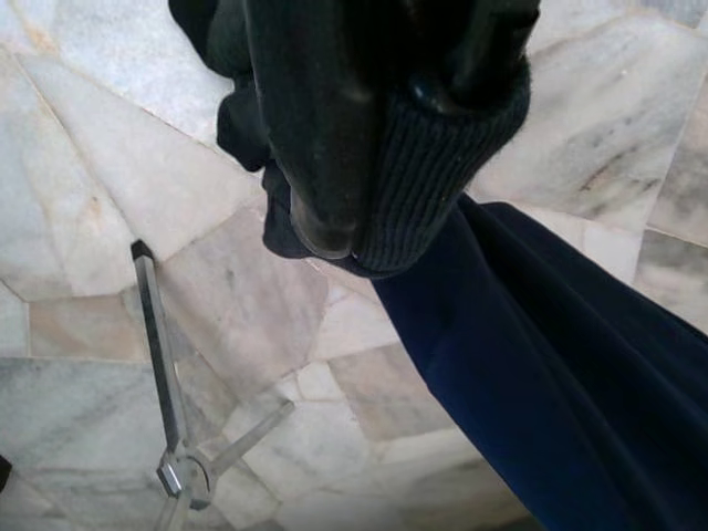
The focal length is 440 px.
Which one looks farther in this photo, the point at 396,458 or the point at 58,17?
the point at 396,458

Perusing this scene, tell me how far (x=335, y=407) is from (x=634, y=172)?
2.329 feet

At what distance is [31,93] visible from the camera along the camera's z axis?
60.0cm

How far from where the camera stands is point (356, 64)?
67 millimetres

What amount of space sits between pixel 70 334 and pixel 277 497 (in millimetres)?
573

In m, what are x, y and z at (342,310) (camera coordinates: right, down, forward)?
(-0.022, 0.072, 0.816)

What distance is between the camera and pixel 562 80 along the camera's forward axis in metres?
0.67

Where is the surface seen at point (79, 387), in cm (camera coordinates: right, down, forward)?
(-52.3, 22.2, 83.0)

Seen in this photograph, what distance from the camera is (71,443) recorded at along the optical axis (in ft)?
2.90

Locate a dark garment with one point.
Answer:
(433, 188)

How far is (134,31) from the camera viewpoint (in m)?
0.58

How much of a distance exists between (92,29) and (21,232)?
13.17 inches

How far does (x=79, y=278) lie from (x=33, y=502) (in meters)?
0.57

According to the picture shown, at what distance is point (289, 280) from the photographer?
77.5 cm

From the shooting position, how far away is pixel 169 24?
1.892 ft

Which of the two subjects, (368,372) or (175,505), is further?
(368,372)

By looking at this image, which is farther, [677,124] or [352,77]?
[677,124]

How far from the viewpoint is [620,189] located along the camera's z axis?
0.76 m
